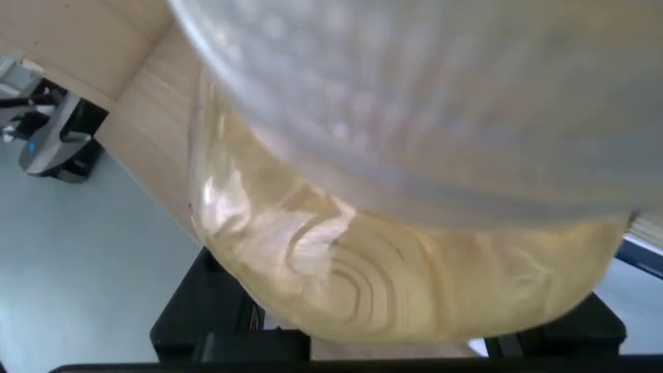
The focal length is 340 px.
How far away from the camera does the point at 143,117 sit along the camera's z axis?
0.487 meters

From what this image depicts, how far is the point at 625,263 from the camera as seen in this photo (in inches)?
7.23

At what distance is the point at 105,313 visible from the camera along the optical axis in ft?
4.345

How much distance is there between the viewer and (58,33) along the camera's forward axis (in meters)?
0.470

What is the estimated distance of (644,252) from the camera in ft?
0.596

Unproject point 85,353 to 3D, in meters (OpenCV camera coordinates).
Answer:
(-0.965, 0.666, 1.303)

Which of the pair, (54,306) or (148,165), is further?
(54,306)

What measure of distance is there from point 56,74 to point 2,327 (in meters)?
1.671

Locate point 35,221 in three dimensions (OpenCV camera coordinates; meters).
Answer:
(-1.486, 0.189, 1.671)

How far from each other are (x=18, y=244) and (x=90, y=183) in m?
0.503

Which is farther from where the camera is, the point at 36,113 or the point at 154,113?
the point at 36,113

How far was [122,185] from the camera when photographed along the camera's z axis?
5.007 feet

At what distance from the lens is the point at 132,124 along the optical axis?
492mm

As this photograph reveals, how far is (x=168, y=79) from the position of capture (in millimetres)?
495

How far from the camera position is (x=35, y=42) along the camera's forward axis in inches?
18.13

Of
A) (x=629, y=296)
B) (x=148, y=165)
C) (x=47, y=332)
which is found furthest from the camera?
(x=47, y=332)

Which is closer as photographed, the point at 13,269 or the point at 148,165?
the point at 148,165

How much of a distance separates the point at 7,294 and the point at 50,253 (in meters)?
0.281

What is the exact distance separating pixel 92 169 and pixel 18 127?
0.328 meters

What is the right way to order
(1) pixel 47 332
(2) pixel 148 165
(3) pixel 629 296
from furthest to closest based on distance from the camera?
(1) pixel 47 332 > (2) pixel 148 165 > (3) pixel 629 296

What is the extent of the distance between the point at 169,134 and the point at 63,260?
1.510m

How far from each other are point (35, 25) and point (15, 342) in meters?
1.654

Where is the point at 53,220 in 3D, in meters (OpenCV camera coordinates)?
(-1.357, 0.178, 1.623)
